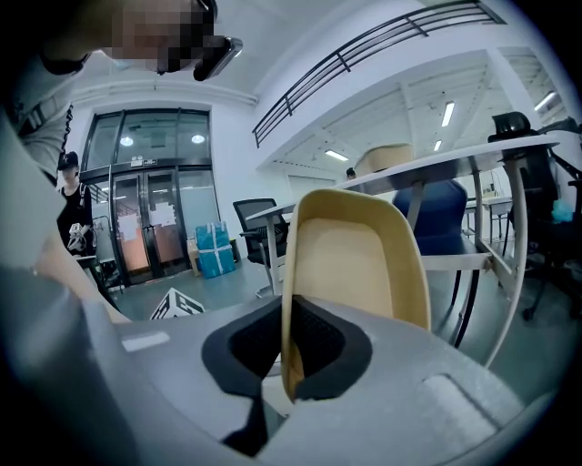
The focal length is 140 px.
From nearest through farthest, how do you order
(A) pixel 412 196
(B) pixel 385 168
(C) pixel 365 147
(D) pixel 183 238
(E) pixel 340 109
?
1. (B) pixel 385 168
2. (A) pixel 412 196
3. (E) pixel 340 109
4. (D) pixel 183 238
5. (C) pixel 365 147

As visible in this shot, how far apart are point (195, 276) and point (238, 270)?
896 mm

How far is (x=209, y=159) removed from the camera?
3091mm

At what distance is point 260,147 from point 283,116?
1.01 metres

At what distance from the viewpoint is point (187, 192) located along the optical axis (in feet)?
9.30

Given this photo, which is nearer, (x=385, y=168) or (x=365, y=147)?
(x=385, y=168)

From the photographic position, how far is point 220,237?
214.8 cm

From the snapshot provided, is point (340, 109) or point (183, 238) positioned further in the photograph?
point (183, 238)

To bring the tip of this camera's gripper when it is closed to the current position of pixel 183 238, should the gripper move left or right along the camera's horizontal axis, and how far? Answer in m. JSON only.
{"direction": "left", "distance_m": 2.491}

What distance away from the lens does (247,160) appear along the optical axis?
3.50m

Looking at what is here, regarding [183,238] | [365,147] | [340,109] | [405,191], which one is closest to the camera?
[405,191]

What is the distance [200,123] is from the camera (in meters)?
2.92

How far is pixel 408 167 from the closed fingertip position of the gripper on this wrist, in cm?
27.5

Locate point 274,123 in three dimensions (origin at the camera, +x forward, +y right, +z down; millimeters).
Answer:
(2937, -419, -2644)

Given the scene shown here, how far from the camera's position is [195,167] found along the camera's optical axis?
9.549ft

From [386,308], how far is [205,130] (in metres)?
4.82

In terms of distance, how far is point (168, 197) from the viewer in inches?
98.85

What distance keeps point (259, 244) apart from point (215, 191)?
3126 millimetres

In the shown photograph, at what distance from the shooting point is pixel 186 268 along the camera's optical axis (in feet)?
8.91

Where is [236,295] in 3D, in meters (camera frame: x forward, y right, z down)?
(1.406, -0.610, 0.752)

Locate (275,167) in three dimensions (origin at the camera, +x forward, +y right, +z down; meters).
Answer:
(4.083, -0.467, -1.908)

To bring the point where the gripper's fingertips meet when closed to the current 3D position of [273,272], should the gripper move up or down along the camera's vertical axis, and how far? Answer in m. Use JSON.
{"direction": "down", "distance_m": 0.220}

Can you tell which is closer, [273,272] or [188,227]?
[273,272]

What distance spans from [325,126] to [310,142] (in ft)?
2.27

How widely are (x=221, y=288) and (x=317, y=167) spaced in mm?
5212

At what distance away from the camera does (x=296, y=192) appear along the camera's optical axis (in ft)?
15.19

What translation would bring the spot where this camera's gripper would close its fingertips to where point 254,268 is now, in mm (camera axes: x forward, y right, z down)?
(2154, -623, 635)
